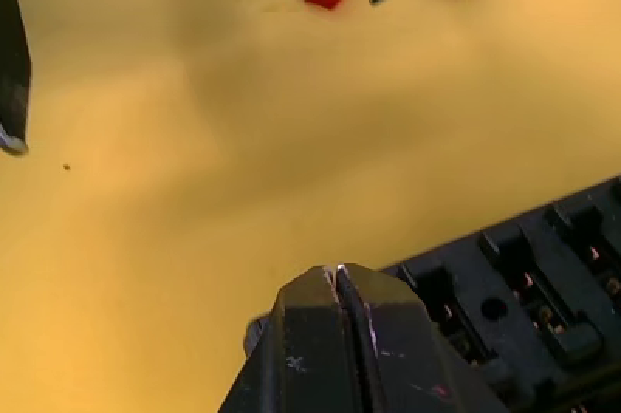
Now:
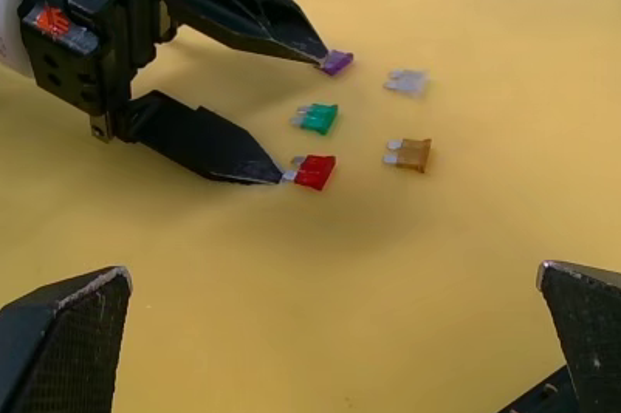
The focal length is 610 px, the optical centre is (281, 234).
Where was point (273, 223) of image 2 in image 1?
[267, 41]
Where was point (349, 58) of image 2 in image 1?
out of view
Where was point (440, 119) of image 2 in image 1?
out of view
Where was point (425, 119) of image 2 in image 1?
out of view
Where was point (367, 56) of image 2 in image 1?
out of view
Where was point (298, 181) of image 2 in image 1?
out of view
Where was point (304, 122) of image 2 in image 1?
out of view
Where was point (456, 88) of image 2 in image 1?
out of view
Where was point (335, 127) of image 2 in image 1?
out of view
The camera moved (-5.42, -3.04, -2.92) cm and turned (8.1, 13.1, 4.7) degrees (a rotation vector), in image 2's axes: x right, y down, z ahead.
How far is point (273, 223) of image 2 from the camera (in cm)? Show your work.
Same point in image 1: (267, 41)
Lens distortion: small
With the camera's turn undone = (267, 41) rotated by (-8.1, -13.1, -4.7) degrees = (115, 135)
Parallax in x = 115 - 273 = -158 px
Pixels from centre = 115 - 281 = -166 px
Depth = (focal length * move right - pixels from centre * move ahead) / parallax = (610 * (-5.42) - (-166) * (-2.92)) / (-158) = (-3306.2 - 484.72) / (-158) = -3790.92 / (-158) = 24.0 cm
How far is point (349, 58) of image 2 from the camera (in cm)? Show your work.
Same point in image 1: out of view, so can't triangulate
Depth by eye: about 31.4 cm
